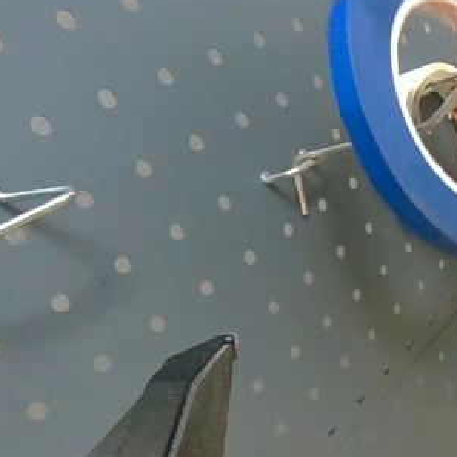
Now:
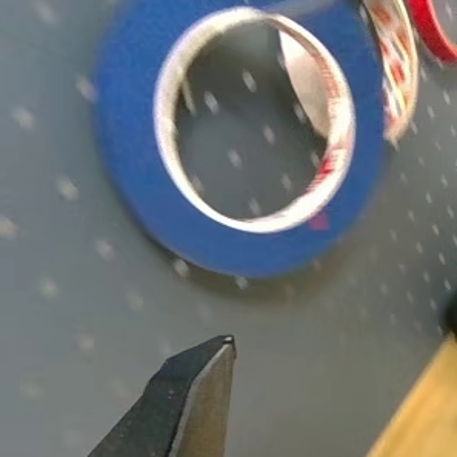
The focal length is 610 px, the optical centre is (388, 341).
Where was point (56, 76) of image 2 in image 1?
[202, 193]
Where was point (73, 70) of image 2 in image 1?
[215, 186]
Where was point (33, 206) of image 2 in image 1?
[180, 302]
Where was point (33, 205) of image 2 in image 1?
[180, 301]
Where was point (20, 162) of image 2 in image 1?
[172, 265]
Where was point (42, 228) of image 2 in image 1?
[186, 320]
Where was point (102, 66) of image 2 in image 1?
[238, 182]
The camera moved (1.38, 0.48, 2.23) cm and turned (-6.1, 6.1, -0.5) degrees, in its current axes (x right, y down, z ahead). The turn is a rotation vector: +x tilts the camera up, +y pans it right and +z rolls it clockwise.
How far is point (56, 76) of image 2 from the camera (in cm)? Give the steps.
Match in image 1: (202, 193)
Lens distortion: too large to triangulate
Estimated depth ≈ 20.7 cm
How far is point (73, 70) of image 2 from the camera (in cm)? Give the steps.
Match in image 1: (215, 186)
Lens distortion: small
With the camera's turn undone = (215, 186) rotated by (6.1, -6.1, 0.5) degrees = (137, 105)
Disparity in x = 137 - 73 = 64 px
Pixels from centre = 137 - 388 = -251 px
Depth = (focal length · move right - pixels from centre · move ahead) / disparity = (610 · 1.38 - (-251) · 2.23) / 64 = (841.8 - (-559.73)) / 64 = 1401.53 / 64 = 21.9 cm
